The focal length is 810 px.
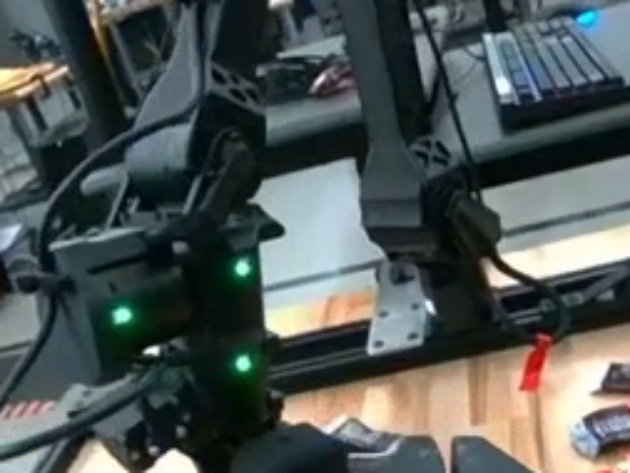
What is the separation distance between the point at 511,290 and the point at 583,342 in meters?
0.10

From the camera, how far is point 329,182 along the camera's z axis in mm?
4292

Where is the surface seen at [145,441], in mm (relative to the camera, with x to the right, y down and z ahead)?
(-95, 116, 452)

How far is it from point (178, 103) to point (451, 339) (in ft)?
1.03

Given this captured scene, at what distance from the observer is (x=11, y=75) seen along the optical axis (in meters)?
4.84

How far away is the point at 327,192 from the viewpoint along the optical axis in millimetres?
4126

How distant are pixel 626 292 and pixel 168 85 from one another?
15.12 inches

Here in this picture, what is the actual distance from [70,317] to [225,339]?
0.09 m

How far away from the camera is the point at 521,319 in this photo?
25.82 inches

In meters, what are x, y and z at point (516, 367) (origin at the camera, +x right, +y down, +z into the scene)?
(0.160, 0.104, 0.624)

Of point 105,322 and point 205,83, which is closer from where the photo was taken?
point 105,322

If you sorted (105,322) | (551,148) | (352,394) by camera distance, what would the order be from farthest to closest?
(551,148) > (352,394) > (105,322)

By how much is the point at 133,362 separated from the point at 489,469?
372 mm

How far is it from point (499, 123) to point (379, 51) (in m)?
0.44

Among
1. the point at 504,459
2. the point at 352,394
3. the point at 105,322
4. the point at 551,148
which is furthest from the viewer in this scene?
the point at 551,148

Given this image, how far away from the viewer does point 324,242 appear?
353.0cm

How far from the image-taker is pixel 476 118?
3.393ft

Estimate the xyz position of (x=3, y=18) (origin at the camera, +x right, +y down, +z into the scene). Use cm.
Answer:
(-178.6, -123.9, 495.1)

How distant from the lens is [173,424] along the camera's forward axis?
45.8cm

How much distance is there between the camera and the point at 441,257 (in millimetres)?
634

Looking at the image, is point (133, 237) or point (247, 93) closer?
point (133, 237)

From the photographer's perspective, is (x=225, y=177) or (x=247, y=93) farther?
(x=247, y=93)

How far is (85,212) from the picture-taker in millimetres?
504
